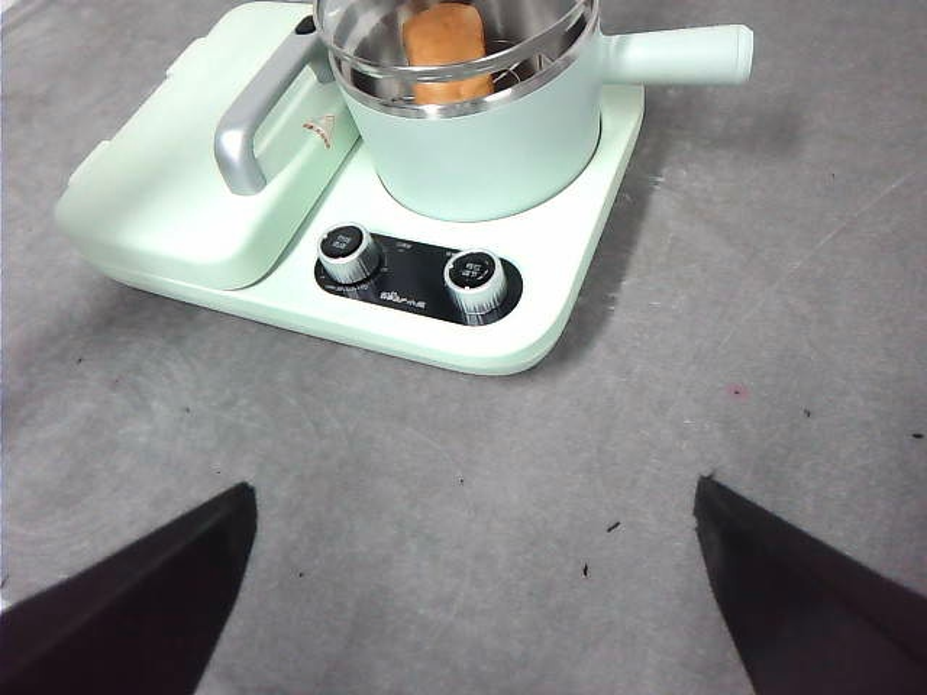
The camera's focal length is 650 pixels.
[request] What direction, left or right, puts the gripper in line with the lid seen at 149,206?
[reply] left
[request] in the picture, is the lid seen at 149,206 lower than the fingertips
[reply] no
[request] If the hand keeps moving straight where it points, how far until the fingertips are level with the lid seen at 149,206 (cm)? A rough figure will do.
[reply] 32 centimeters
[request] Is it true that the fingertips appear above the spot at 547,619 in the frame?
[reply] yes
